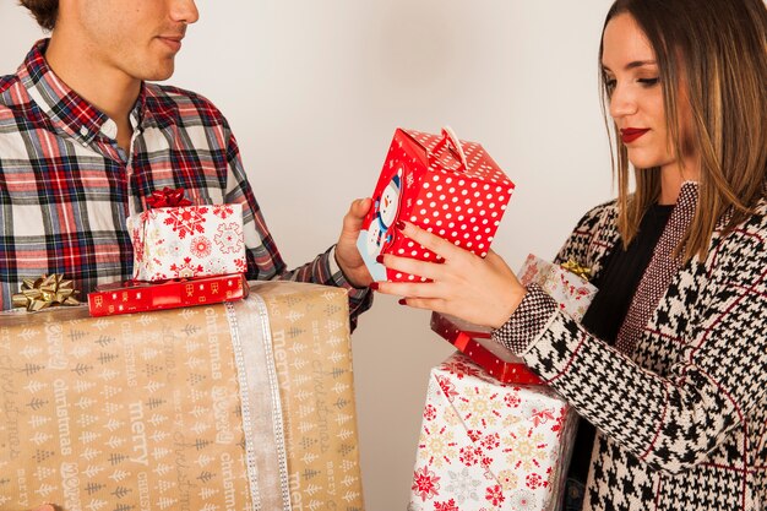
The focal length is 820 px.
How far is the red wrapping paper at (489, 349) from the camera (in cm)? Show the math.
Edge pixels: (436, 312), (527, 384)
Real span ≈ 19.3 cm
Span in pixels = √((527 - 436)² + (384 - 312)²) = 116 px
Distance from the camera = focal length × real span / span in pixels = 820 × 19.3 / 116 = 136.4 cm
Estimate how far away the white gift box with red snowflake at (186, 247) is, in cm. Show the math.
Edge pixels: (132, 246), (244, 236)
Real span ≈ 16.5 cm
Span in pixels = √((244 - 132)² + (246 - 236)²) = 112 px
Distance from the camera = focal length × real span / span in pixels = 820 × 16.5 / 112 = 120.8 cm
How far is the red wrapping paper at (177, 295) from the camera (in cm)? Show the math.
Edge pixels: (87, 302), (247, 286)
Real span ≈ 22.2 cm
Span in pixels = √((247 - 87)² + (302 - 286)²) = 161 px
Distance from the camera = focal length × real span / span in pixels = 820 × 22.2 / 161 = 113.1 cm
